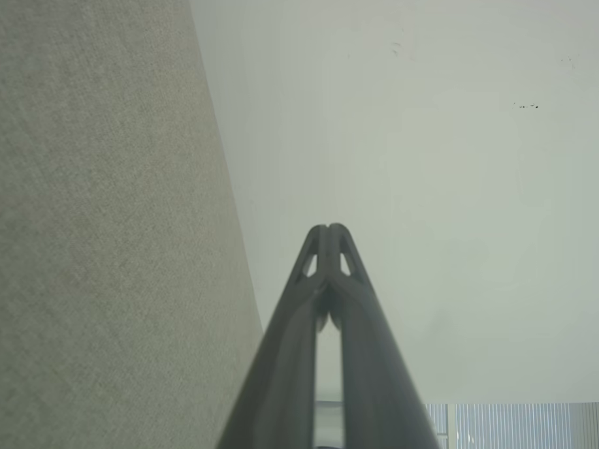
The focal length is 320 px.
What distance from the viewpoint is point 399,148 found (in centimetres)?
61.4

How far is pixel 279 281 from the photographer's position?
88.0 cm

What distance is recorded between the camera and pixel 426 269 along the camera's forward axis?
0.798 m

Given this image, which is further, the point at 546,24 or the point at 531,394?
the point at 531,394

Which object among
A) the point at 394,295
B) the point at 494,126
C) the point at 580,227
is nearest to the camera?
the point at 494,126

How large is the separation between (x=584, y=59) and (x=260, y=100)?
0.575 m

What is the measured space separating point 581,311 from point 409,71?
854 millimetres

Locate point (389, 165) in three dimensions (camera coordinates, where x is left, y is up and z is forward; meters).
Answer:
(-0.185, 0.122, 0.639)

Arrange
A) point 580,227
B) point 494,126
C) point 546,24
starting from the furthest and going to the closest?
point 580,227
point 494,126
point 546,24

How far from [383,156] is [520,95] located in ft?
0.887

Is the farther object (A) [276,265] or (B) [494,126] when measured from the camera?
(A) [276,265]

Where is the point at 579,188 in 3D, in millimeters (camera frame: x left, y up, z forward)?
(-596, 75, 606)

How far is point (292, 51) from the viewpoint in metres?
0.534

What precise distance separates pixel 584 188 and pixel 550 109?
21.2 centimetres

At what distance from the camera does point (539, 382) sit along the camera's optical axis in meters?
0.949

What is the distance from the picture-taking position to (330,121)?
599 mm

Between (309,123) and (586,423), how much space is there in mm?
1414

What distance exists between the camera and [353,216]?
73.1 cm

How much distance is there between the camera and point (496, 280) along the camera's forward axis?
789mm

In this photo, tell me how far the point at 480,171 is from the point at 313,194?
0.356m

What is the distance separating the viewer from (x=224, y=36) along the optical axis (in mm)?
536

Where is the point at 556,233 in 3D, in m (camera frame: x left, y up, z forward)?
(-0.600, -0.022, 0.678)
